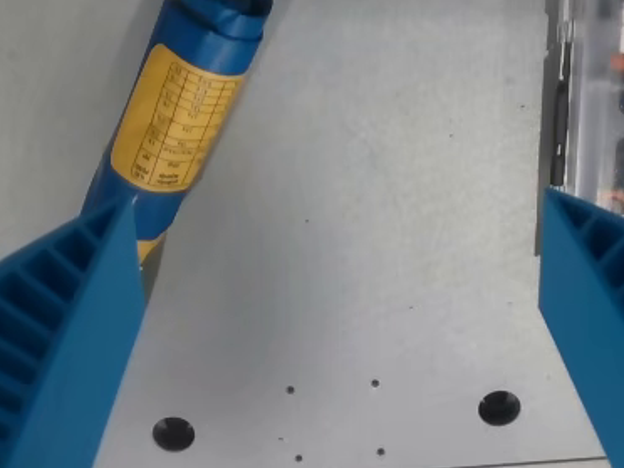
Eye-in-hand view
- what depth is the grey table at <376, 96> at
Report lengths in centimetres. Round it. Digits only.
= 37
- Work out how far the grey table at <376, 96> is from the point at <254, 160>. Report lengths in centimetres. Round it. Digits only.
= 5
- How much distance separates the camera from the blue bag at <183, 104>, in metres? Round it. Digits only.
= 0.34
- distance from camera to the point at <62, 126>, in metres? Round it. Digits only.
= 0.38
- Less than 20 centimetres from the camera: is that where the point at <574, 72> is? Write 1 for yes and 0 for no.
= 0
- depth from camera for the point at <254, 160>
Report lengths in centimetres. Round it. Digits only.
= 39
